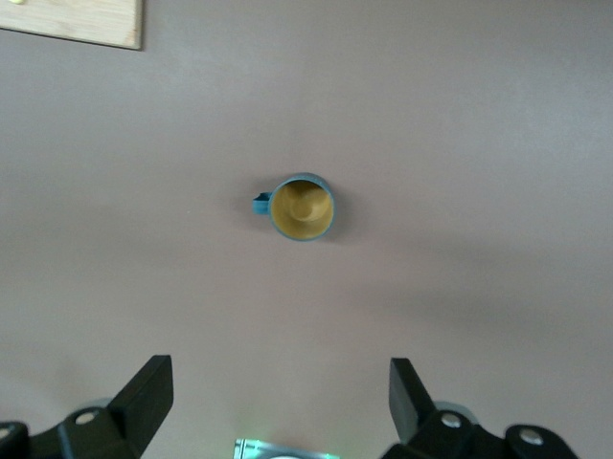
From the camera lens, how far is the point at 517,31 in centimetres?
48.5

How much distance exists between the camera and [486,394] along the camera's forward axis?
2.040 feet

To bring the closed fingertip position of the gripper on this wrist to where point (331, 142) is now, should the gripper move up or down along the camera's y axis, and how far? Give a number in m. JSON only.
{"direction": "up", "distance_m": 0.187}

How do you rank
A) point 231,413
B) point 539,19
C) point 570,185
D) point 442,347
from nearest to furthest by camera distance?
point 539,19 → point 570,185 → point 442,347 → point 231,413

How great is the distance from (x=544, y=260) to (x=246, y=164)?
0.473 m

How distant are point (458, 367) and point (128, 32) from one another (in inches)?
28.06

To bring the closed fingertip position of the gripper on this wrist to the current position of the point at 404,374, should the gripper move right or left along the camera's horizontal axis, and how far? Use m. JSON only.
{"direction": "right", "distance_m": 0.045}

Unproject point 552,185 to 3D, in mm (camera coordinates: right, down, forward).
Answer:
(352, -67, 531)

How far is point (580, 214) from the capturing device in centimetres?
53.9

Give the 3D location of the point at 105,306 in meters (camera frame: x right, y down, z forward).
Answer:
(-0.344, 0.128, 0.623)

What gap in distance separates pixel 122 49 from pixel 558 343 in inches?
31.58

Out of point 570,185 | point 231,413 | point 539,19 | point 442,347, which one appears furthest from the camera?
point 231,413

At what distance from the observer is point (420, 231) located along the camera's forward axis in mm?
559

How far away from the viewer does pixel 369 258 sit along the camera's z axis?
0.575 meters

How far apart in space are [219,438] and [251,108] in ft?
1.915

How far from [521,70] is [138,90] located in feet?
1.755

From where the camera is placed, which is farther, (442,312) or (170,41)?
(442,312)

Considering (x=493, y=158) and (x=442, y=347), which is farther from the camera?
(x=442, y=347)

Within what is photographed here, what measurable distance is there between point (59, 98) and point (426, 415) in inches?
25.21

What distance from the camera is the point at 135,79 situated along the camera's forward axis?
0.528 m

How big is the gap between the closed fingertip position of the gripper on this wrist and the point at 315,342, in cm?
47.0

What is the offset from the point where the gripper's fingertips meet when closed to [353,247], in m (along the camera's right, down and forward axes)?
(0.080, -0.035, 0.408)

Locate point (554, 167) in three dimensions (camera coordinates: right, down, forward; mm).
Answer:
(350, -91, 525)

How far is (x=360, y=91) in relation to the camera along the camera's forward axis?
51.4 centimetres

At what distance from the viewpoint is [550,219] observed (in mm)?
543

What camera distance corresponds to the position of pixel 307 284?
0.591 meters
